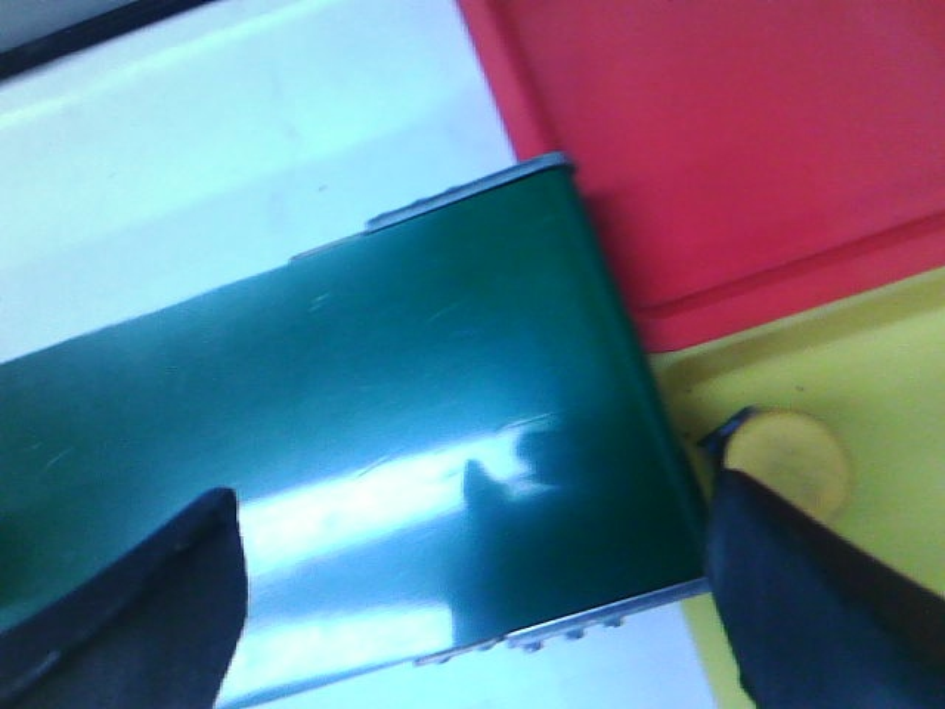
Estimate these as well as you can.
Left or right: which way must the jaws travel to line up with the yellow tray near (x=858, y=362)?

Right

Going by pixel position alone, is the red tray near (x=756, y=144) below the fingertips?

No

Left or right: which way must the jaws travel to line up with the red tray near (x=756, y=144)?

Right

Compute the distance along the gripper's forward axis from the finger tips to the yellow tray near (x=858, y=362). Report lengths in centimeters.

Roughly 18.4 cm

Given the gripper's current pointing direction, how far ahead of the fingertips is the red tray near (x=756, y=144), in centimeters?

Roughly 23.7 cm

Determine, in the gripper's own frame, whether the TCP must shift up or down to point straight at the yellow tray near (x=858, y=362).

Down

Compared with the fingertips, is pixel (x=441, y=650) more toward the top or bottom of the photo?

Bottom

